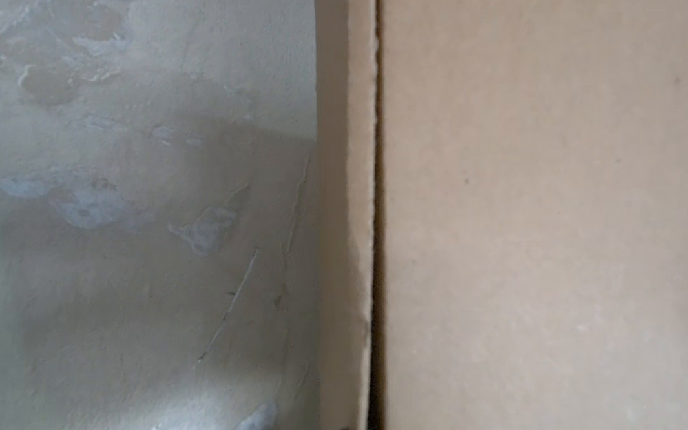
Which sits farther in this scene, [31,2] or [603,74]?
[31,2]

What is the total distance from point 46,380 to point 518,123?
0.145 meters

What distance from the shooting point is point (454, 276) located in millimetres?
87

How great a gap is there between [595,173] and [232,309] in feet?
0.393

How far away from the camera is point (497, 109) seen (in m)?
0.086

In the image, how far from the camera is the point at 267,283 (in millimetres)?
161

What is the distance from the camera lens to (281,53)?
167 mm

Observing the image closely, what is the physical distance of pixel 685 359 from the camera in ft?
0.334

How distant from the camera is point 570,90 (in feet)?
0.292

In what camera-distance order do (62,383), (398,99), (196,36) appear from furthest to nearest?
(196,36), (62,383), (398,99)

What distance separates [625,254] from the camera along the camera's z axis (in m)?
0.095

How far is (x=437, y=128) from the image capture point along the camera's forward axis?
83 mm

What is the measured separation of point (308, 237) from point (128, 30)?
9.0 cm

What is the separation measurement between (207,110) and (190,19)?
0.098 ft

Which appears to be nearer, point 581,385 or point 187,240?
point 581,385

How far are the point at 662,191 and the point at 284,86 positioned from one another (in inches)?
4.95

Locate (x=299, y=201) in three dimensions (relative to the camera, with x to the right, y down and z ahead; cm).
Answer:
(-1.7, -0.5, 16.8)

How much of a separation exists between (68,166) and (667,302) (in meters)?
0.167

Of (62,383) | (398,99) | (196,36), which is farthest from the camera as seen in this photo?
(196,36)

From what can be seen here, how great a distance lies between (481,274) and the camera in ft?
0.289

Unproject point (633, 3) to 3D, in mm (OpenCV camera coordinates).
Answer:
(62, -42, 90)

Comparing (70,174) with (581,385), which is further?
(70,174)

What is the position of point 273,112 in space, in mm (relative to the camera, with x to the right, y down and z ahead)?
(-27, -37, 165)
